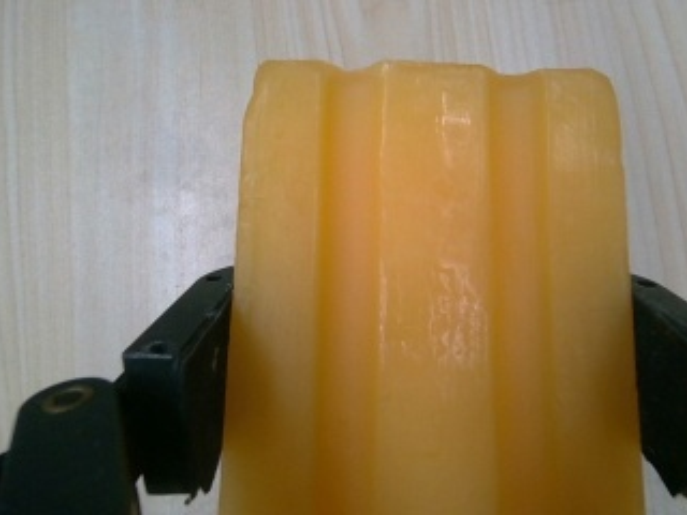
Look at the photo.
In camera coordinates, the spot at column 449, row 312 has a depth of 7.3 cm.
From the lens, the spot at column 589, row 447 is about 7.1 cm away.
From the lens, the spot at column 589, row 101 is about 7.7 cm away.
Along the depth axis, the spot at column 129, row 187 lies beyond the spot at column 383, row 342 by 12.9 cm.
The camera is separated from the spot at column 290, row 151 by 7.9 cm.
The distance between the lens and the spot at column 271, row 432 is 7.5 cm.
